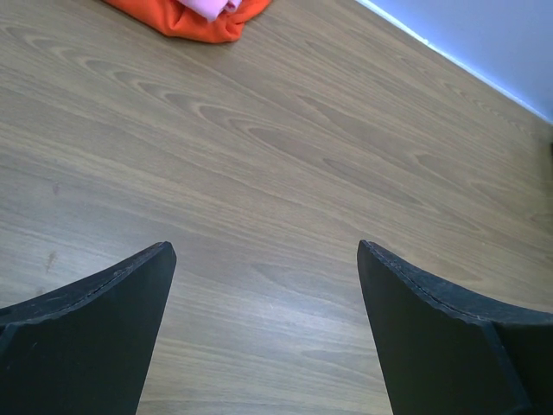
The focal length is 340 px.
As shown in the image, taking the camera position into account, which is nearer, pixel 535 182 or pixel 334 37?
pixel 334 37

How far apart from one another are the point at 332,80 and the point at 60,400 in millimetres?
449

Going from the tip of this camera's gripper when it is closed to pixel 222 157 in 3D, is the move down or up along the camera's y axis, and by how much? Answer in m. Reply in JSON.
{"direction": "up", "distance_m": 0.072}

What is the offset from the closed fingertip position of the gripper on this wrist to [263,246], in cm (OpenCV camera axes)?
(-1.0, 1.8, 18.6)

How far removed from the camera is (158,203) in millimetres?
307

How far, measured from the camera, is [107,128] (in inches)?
12.18

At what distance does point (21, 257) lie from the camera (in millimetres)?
253

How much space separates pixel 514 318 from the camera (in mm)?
65

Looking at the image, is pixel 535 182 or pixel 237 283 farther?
pixel 535 182

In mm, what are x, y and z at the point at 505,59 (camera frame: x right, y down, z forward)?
(400, -270, 590)

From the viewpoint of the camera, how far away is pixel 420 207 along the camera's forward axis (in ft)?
1.454

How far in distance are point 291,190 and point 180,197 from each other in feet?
0.391

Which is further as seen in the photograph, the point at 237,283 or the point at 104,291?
the point at 237,283

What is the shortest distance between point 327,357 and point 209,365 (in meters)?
0.115

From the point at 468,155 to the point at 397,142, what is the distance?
0.146 metres

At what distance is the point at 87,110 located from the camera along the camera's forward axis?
307mm

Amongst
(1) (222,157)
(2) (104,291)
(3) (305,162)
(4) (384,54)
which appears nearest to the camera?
(2) (104,291)

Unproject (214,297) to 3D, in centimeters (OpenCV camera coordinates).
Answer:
(-5.7, 7.6, 30.2)

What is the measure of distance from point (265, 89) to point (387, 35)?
26.8 centimetres

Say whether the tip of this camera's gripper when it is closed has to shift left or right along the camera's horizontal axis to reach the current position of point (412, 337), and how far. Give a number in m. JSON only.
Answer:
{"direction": "right", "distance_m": 0.043}

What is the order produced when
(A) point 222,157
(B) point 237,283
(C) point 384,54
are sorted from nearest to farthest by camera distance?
(B) point 237,283 → (A) point 222,157 → (C) point 384,54

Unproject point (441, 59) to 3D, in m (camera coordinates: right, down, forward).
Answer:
(0.281, -0.263, 0.576)

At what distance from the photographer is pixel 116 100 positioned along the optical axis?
32.1 cm

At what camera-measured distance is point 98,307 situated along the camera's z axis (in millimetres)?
89

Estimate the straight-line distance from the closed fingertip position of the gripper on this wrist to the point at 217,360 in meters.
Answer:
0.182

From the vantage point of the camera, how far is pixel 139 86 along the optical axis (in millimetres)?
335

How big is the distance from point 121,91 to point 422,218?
37.8 centimetres
